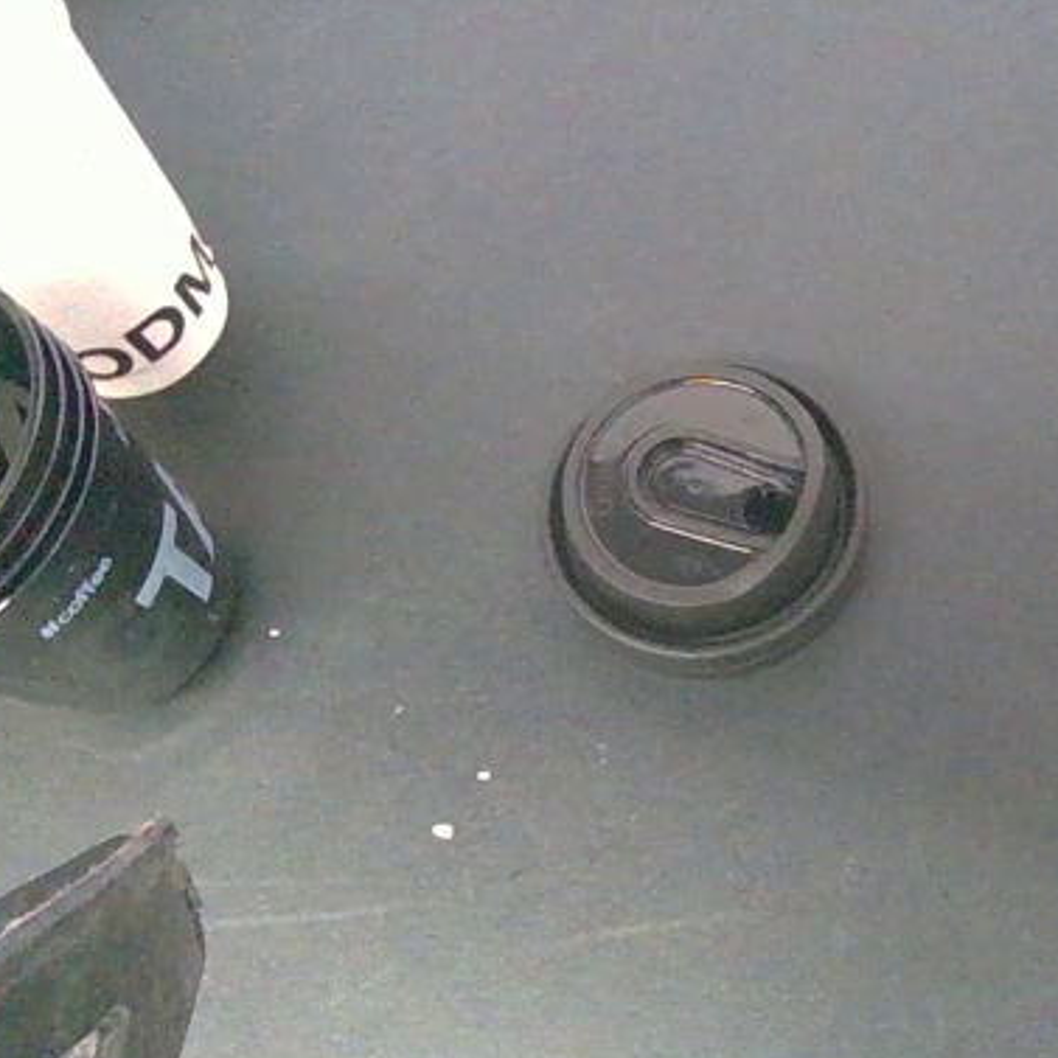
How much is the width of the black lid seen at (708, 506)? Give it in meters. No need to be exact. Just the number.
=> 0.08
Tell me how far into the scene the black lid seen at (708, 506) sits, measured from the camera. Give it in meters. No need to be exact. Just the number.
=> 0.28
